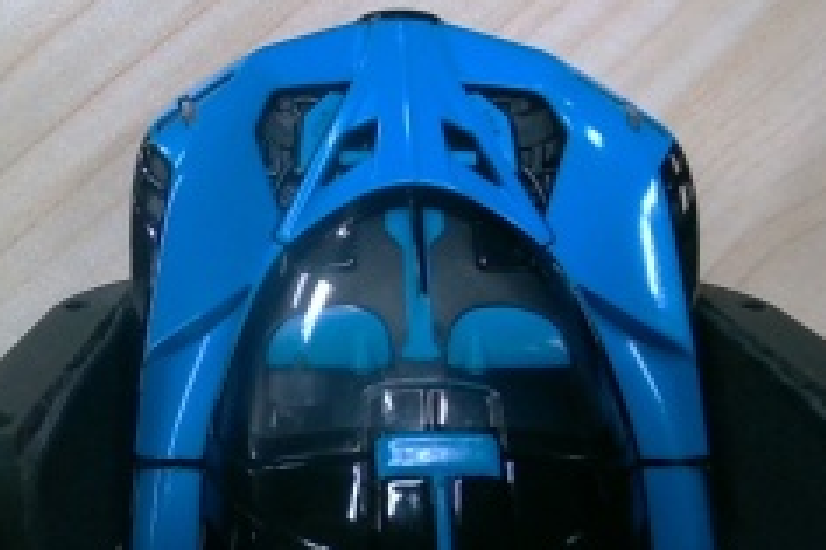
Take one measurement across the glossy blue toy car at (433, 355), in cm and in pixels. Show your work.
Real span ≈ 5.7 cm
Edge pixels: (145, 355), (694, 355)
Span in pixels = 694 - 145 = 549 px
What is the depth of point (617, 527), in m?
0.071
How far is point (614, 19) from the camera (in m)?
0.125
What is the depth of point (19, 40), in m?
0.122
